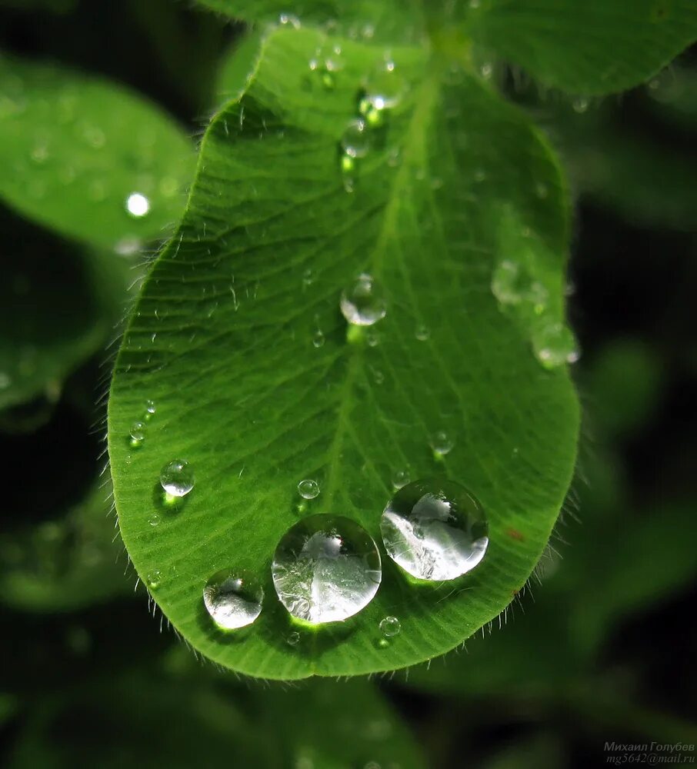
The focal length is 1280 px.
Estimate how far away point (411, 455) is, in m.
0.042
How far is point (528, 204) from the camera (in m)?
0.049
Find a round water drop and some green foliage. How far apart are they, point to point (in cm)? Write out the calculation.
Round water drop: pixel (326, 569), depth: about 3.9 cm
Green foliage: pixel (345, 384), depth: about 4.3 cm
Offset in the image plane: about 0.6 cm
Depth offset = 4.3 - 3.9 = 0.4 cm
Distance = sqrt(offset in the image plane^2 + depth offset^2) = sqrt(0.6^2 + 0.4^2) = 0.7 cm
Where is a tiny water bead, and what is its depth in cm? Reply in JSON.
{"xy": [435, 530], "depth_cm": 4.0}
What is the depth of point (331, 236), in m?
0.045
